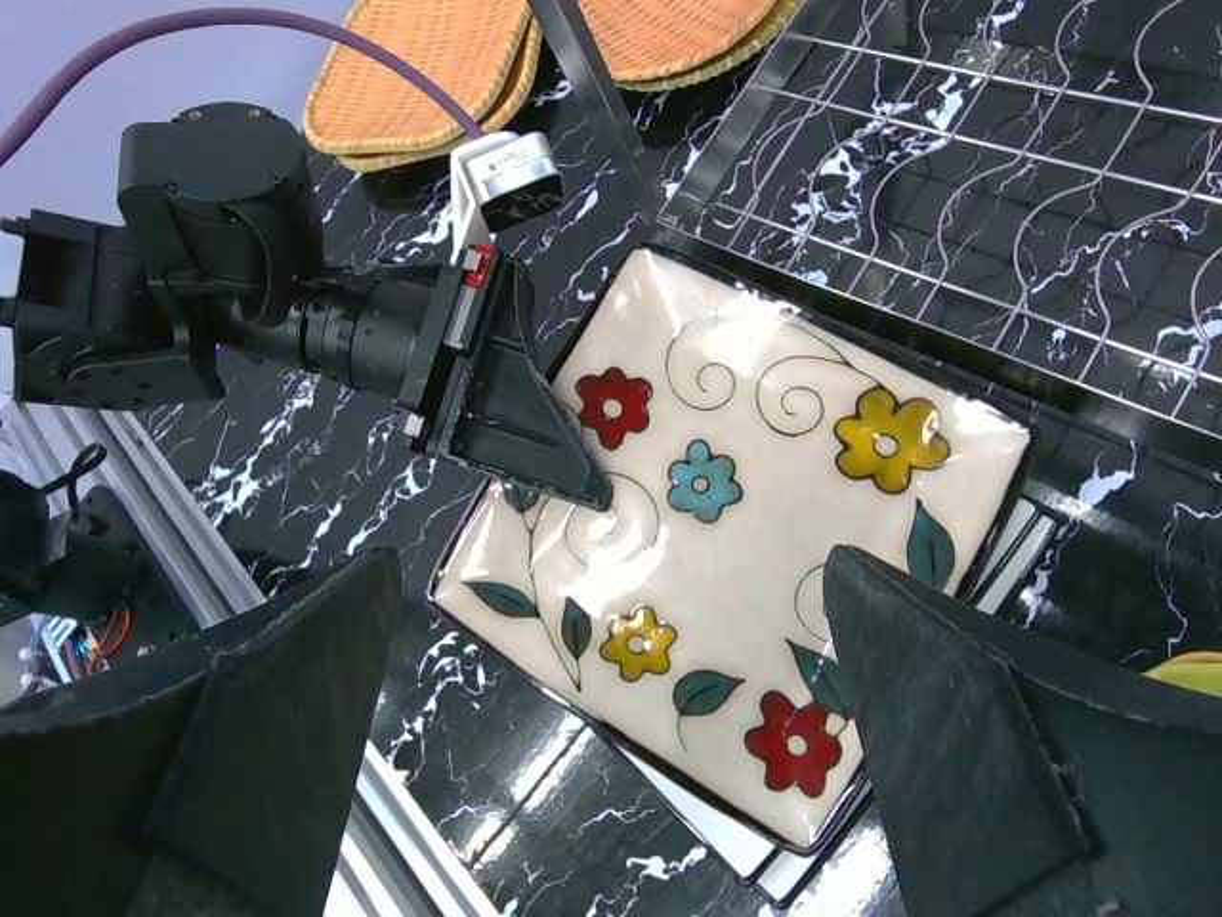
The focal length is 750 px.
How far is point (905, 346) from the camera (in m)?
0.367
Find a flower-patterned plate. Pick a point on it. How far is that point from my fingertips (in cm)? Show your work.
Where the fingertips would meet: pixel (609, 564), depth ≈ 14.9 cm
Flower-patterned plate: pixel (757, 440), depth ≈ 35.5 cm
Ahead = object depth - fingertip depth = 35.5 - 14.9 = 20.6 cm
Right of the fingertips ≈ 6.8 cm
Down from the fingertips ≈ -3.2 cm
Straight-line distance = √(ahead² + right² + down²) = √(20.6² + 6.8² + (-3.2)²) = 21.9 cm
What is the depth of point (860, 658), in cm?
12.8
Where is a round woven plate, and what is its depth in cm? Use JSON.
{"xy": [363, 109], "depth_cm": 63.3}
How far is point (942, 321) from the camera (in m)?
0.409
